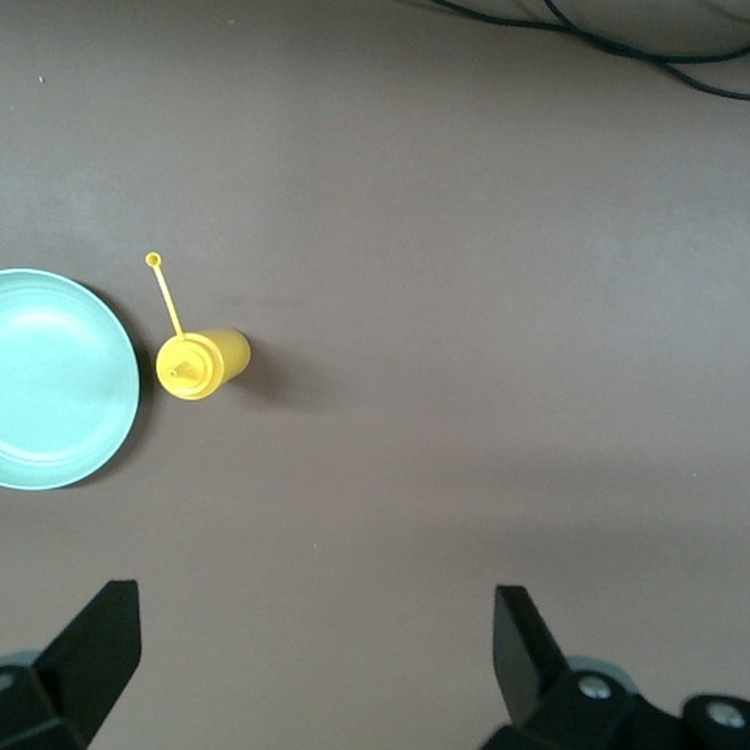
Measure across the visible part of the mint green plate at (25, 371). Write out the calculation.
Actual span ≈ 19.8 cm
Edge pixels: (26, 269), (26, 488)
Apparent span = 488 − 269 = 219 px
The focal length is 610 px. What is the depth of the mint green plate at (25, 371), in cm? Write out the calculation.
Depth = focal length × actual span / apparent span = 610 × 19.8 / 219 = 55.2 cm
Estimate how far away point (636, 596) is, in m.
0.601
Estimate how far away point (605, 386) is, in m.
0.579
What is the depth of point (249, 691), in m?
0.598
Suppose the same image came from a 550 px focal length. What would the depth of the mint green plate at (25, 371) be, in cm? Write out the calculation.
Depth = focal length × actual span / apparent span = 550 × 19.8 / 219 = 49.7 cm
